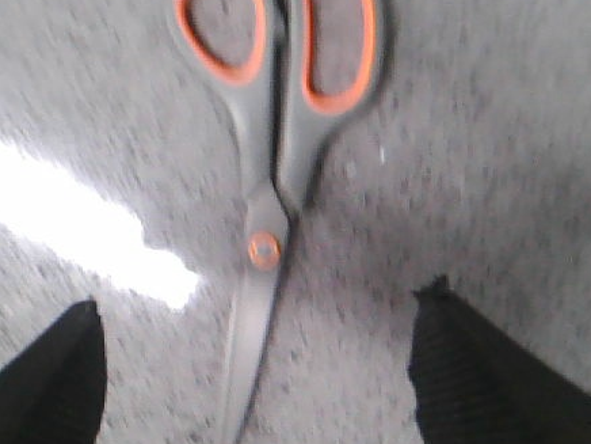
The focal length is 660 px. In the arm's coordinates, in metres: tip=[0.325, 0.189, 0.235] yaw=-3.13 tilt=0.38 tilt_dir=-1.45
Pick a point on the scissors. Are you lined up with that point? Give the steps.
Scissors: at (275, 183)
Going straight down, the gripper lands at: (279, 261)
Error right in the image: about -0.001 m
Error up in the image: about 0.027 m
Image right, in the arm's axes = (cos(yaw), sin(yaw)) = (cos(-3.13), sin(-3.13)) = (-1.000, -0.012)
Image up, in the arm's axes = (-sin(yaw), cos(yaw)) = (0.012, -1.000)
Move = error right * image right + error up * image up = -0.001 * (-1.000, -0.012) + 0.027 * (0.012, -1.000) = (0.001, -0.027) m
Target = tip + move = (0.325, 0.189) + (0.001, -0.027) = (0.326, 0.162) m
Length of the move = sqrt(0.001^2 + (-0.027)^2) = 0.027 m
Lined up (within 0.02 m)? 0.027 >= 0.02, so no
